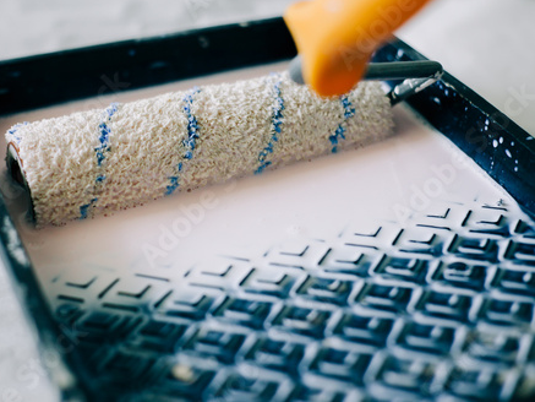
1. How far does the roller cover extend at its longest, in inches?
8.9
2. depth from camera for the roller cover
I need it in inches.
20.8
